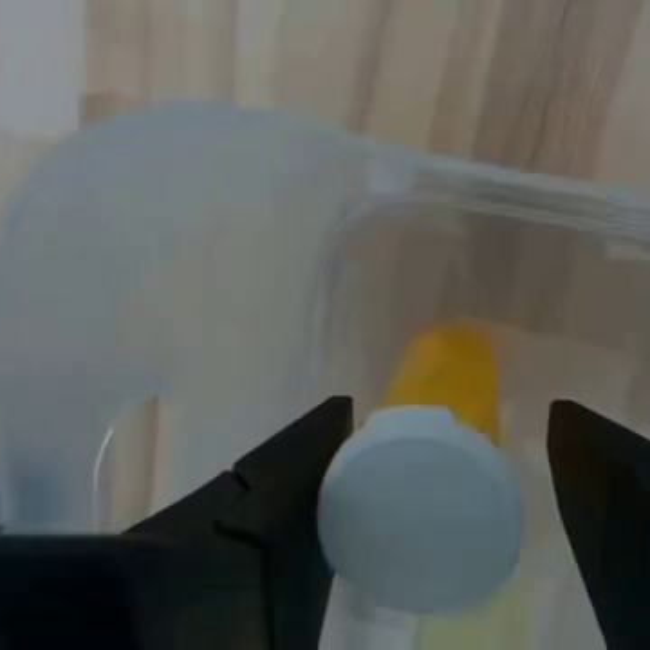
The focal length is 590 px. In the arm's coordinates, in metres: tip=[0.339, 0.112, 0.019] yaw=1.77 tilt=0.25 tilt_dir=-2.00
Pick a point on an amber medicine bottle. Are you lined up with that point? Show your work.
Amber medicine bottle: pixel (427, 497)
Spot straight below the gripper: (463, 433)
Gap right in the image ≈ 0.001 m
Gap up in the image ≈ 0.008 m, after correcting for the viewing angle (in raw pixels, the point is below the landing spot)
Image right, in the arm's axes = (cos(yaw), sin(yaw)) = (cos(1.77), sin(1.77)) = (-0.198, 0.980)
Image up, in the arm's axes = (-sin(yaw), cos(yaw)) = (-0.980, -0.198)
Move = gap right × image right + gap up × image up = 0.001 × (-0.198, 0.980) + 0.008 × (-0.980, -0.198) = (-0.008, -0.001) m
Target = tip + move = (0.339, 0.112) + (-0.008, -0.001) = (0.331, 0.111) m
Length of the move = √((-0.008)² + (-0.001)²) = 0.008 m
Lined up (within 0.02 m)? 0.008 < 0.02, so yes
